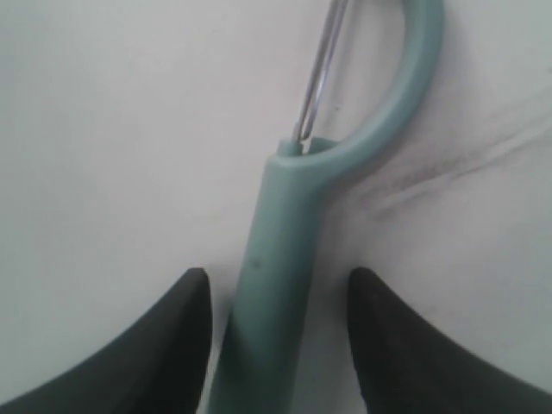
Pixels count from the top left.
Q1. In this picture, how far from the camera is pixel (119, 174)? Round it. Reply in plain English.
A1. Somewhere near 0.12 m.

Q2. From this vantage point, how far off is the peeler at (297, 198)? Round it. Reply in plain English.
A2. It's roughly 0.10 m from the lens.

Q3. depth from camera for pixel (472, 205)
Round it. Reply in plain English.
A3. Roughly 0.11 m.

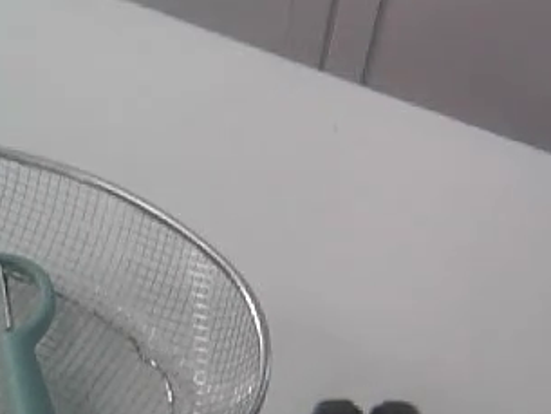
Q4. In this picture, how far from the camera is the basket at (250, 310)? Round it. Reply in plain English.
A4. Somewhere near 0.49 m.

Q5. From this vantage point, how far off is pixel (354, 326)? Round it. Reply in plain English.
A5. It's roughly 0.59 m from the lens.

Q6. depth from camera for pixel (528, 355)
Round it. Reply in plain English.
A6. Roughly 0.59 m.

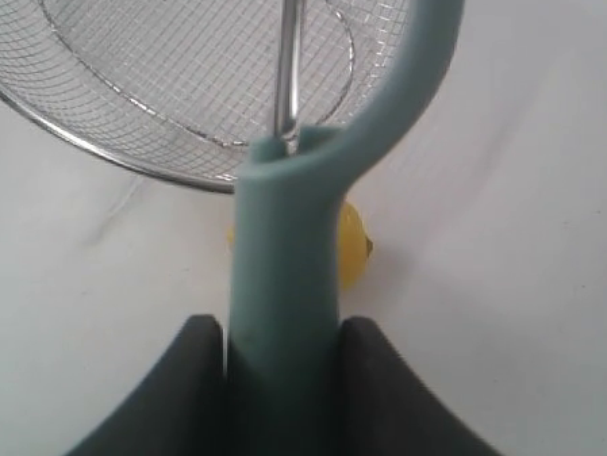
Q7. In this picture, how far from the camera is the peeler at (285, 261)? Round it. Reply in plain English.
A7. Somewhere near 0.10 m.

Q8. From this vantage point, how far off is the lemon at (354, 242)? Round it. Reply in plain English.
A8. It's roughly 0.31 m from the lens.

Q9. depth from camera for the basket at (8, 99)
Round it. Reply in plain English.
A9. Roughly 0.30 m.

